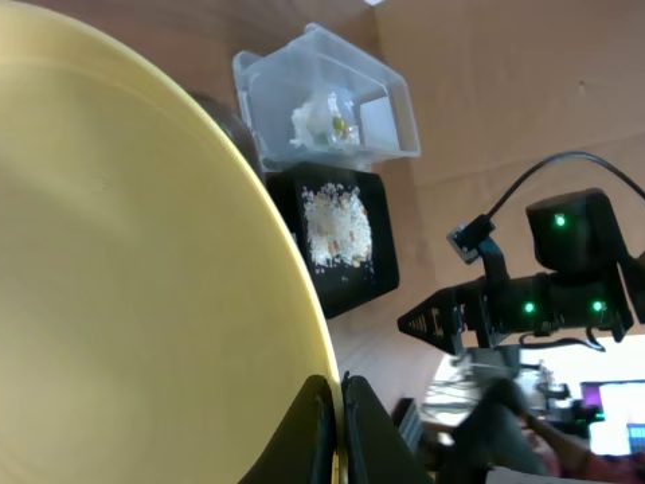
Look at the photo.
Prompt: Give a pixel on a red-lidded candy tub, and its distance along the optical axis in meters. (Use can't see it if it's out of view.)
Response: can't see it

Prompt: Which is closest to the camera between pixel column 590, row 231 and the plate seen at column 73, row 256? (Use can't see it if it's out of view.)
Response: The plate seen at column 73, row 256.

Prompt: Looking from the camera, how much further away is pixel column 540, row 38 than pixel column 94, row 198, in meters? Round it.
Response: About 0.71 m.

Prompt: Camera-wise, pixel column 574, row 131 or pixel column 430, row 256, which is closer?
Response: Pixel column 574, row 131.

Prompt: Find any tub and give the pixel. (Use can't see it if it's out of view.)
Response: column 367, row 81

